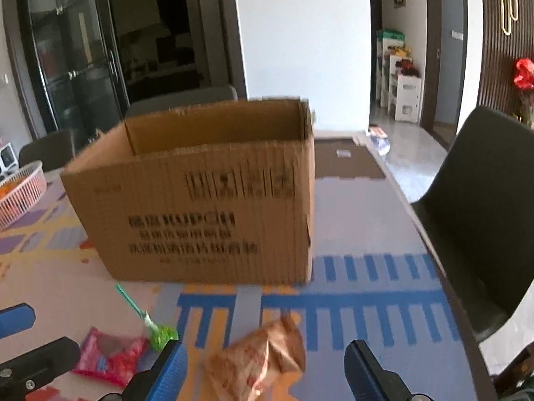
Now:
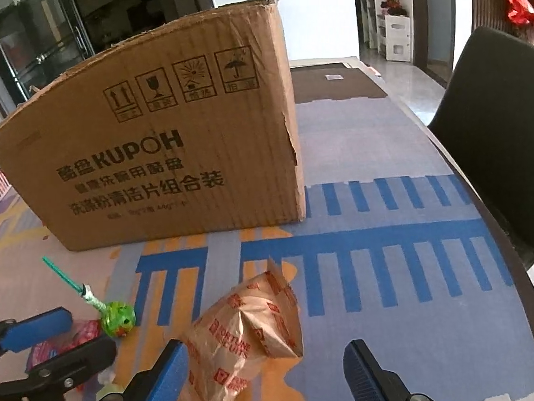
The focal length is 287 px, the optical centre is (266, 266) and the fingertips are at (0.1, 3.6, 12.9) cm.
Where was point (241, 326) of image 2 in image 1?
[268, 350]
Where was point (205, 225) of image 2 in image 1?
[235, 278]
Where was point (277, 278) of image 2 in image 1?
[289, 322]
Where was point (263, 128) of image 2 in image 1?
[292, 222]
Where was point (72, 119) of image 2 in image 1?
[154, 186]
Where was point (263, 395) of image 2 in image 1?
[273, 399]
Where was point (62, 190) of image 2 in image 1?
[126, 232]
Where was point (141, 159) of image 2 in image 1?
[201, 226]
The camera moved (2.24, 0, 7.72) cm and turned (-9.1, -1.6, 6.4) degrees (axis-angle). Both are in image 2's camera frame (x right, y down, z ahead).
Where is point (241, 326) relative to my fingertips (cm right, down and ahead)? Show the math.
Match in image 1: (268, 350)
Lens distortion: small
Without the rotation = (268, 350) rotated by (9.1, 1.6, -6.4) degrees = (282, 301)
Parallax in x = 282 - 241 = 41 px
Pixels from centre = 282 - 266 = 16 px
Depth = (focal length * move right - pixels from centre * move ahead) / parallax = (287 * 2.24 - 16 * 7.72) / 41 = (642.88 - 123.52) / 41 = 519.36 / 41 = 12.7 cm
Right of the camera = (x - centre x) * depth / focal length = (241 - 266) * 12.7 / 287 = -1.1 cm
Down from the camera = (y - centre y) * depth / focal length = (326 - 266) * 12.7 / 287 = 2.7 cm
Offset = (right, down, depth) - fingertips = (-1.1, 2.7, 12.7) - (0.1, 3.6, 12.9) = (-1.2, -0.9, -0.2) cm
Would closing now pinch that exact spot? yes
